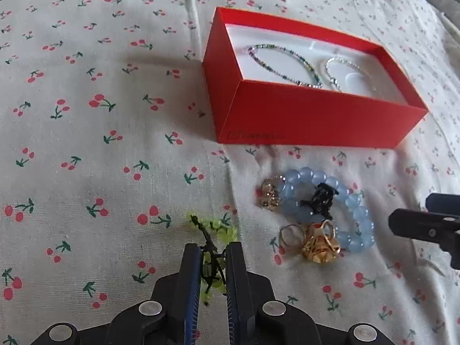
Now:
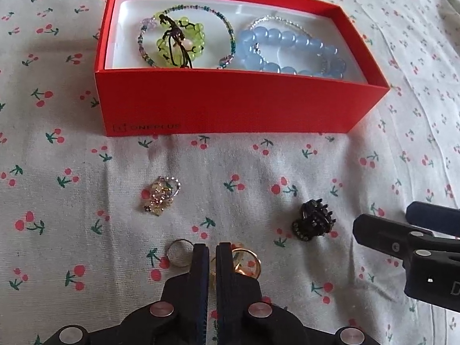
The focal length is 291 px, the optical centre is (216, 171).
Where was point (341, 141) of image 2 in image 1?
[390, 155]
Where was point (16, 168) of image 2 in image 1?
[140, 163]
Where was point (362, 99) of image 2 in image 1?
[408, 119]
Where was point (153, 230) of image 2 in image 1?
[272, 222]
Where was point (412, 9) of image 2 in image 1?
[423, 45]
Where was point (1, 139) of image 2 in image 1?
[116, 137]
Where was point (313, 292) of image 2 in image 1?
[388, 270]
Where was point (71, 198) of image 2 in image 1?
[197, 194]
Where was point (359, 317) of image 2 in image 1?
[423, 288]
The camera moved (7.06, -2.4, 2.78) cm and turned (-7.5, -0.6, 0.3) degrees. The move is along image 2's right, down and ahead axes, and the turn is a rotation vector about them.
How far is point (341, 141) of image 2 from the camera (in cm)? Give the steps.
Same point in image 1: (390, 155)
Lens distortion: too large to triangulate
Depth ≈ 20.4 cm
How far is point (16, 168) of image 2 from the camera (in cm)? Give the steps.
Same point in image 1: (140, 163)
Lens distortion: too large to triangulate
Depth ≈ 14.0 cm
